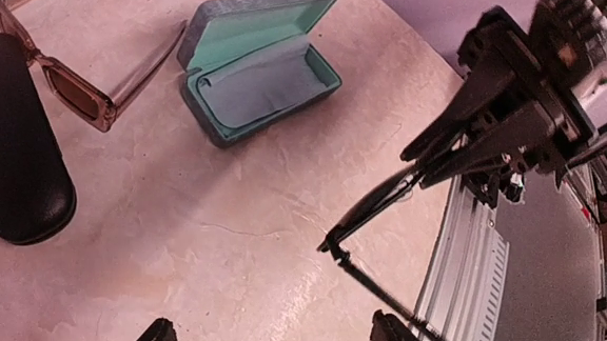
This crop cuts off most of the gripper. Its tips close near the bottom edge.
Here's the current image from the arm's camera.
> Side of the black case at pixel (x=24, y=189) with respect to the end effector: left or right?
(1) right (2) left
2
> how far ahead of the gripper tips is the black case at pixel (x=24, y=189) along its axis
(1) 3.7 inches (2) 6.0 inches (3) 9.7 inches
1
